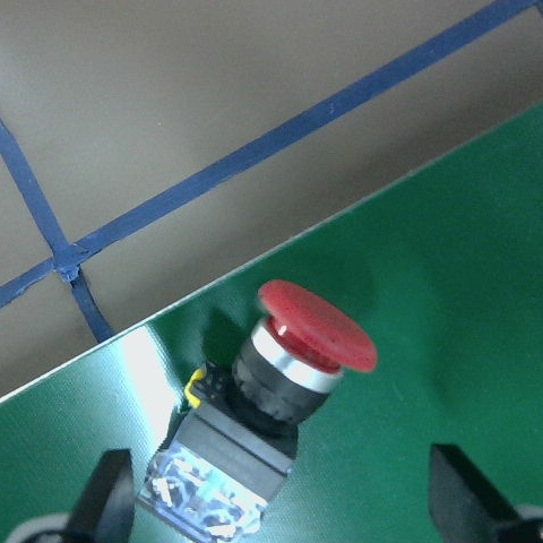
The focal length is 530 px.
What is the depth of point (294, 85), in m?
0.239
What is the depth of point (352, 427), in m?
0.176
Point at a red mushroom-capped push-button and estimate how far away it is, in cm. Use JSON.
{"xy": [320, 336], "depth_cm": 14.6}
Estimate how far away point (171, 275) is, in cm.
25.3
